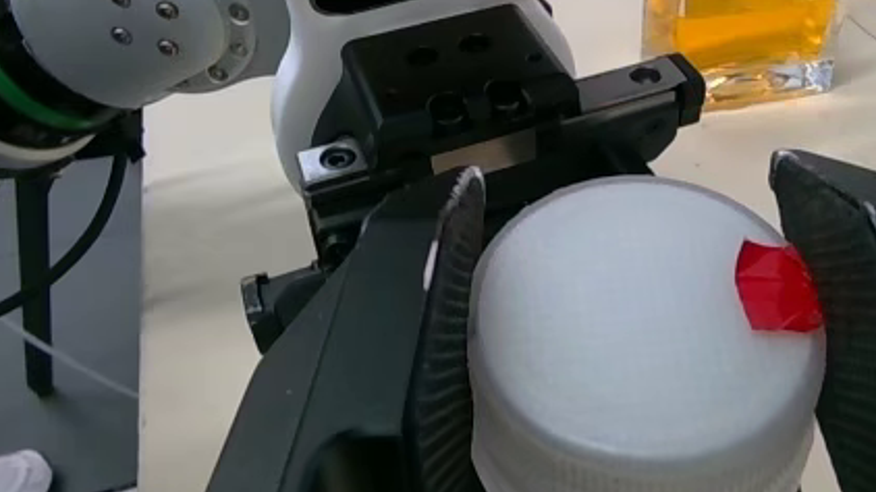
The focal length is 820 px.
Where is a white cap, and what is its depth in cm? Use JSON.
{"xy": [642, 424], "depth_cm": 7.3}
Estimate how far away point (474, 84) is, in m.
0.14
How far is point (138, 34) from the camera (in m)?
0.21
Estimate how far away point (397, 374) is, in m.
0.06
